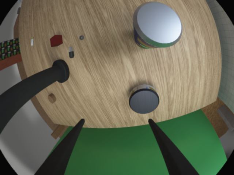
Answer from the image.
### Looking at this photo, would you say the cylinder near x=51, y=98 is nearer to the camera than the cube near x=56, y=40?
no

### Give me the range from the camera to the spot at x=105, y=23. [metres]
approx. 0.167 metres

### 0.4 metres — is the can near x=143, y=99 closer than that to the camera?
yes

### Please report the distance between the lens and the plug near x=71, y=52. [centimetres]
approx. 21.0 centimetres

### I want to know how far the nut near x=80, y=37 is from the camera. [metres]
approx. 0.194 metres

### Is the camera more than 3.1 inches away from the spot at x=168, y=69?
yes

